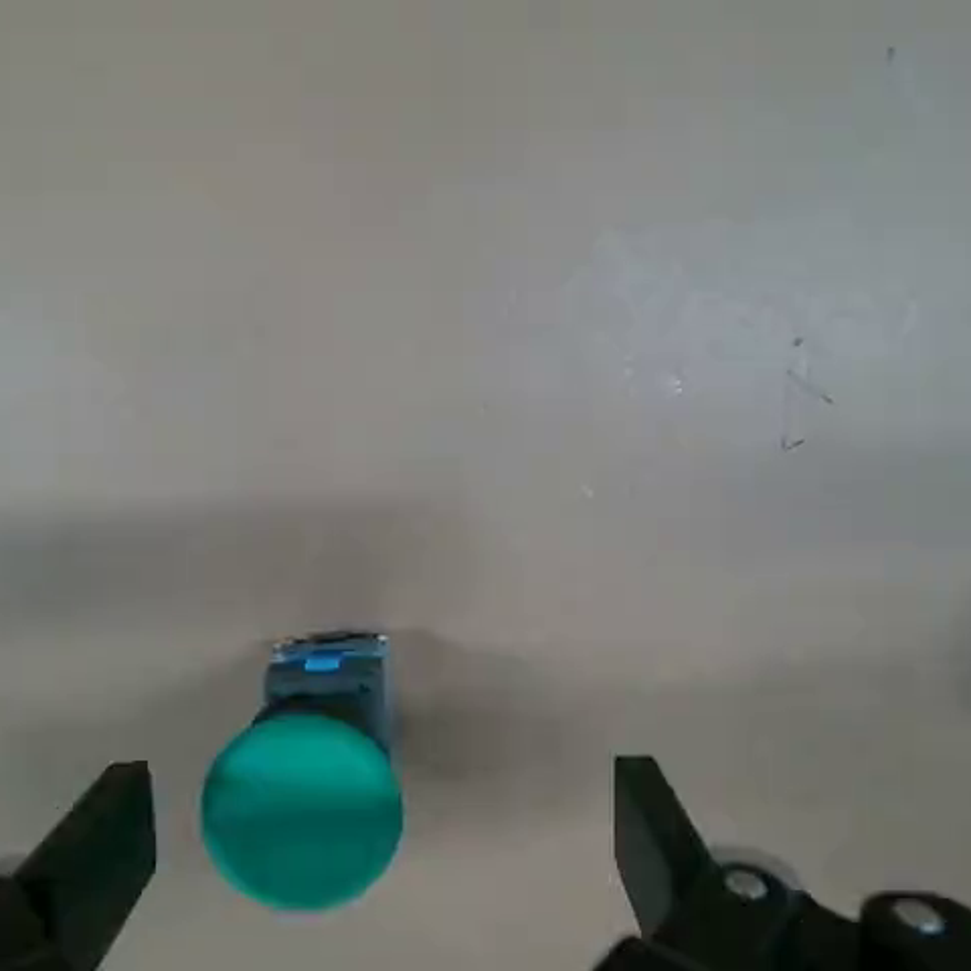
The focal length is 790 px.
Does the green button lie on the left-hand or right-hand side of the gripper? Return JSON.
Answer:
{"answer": "left"}
